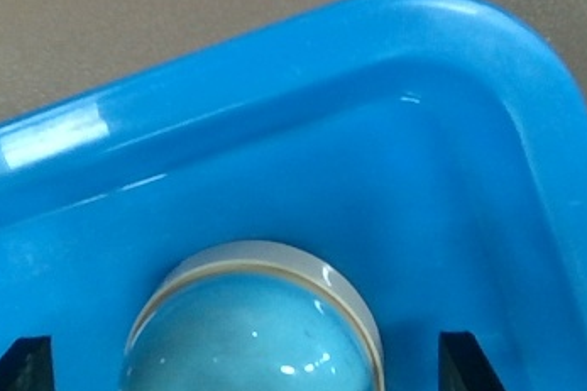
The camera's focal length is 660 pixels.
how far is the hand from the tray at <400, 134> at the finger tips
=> Looks like 0.065m.
